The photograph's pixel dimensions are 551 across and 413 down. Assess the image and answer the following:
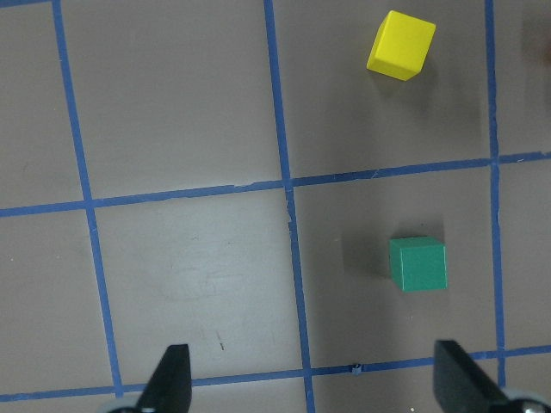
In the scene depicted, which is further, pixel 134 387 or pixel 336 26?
pixel 134 387

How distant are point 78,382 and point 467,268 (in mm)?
501

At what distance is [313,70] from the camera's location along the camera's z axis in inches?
17.73

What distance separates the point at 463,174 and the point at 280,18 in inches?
10.79

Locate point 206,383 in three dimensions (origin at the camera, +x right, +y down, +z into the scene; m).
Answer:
(-0.090, 0.220, 0.501)

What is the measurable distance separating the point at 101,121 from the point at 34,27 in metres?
0.127

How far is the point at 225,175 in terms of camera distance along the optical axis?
467mm

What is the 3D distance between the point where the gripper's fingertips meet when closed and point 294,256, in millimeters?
318

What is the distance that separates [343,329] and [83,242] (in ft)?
1.088

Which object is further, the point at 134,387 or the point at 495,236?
the point at 134,387

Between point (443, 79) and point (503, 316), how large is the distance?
0.956ft

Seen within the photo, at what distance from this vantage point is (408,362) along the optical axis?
49.2cm

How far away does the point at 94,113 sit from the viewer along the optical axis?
1.509 ft

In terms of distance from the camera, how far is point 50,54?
1.483ft

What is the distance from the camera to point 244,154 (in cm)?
46.3

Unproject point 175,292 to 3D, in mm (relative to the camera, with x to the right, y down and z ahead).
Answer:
(-125, 103, 486)

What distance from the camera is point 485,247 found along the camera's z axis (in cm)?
47.3

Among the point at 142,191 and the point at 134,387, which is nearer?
the point at 142,191

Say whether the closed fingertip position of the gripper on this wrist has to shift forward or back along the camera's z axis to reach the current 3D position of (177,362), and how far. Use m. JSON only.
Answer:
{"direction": "back", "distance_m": 0.029}

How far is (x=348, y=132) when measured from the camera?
0.459 m

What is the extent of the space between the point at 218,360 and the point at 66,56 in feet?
1.313

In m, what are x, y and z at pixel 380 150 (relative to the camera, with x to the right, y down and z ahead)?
(0.118, -0.067, 0.461)

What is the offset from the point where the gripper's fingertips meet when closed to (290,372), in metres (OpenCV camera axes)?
(0.003, 0.147, 0.336)

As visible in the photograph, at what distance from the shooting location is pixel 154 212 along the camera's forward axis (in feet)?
1.554

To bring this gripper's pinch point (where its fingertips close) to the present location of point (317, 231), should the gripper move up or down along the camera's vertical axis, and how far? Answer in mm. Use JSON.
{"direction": "up", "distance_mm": 30}
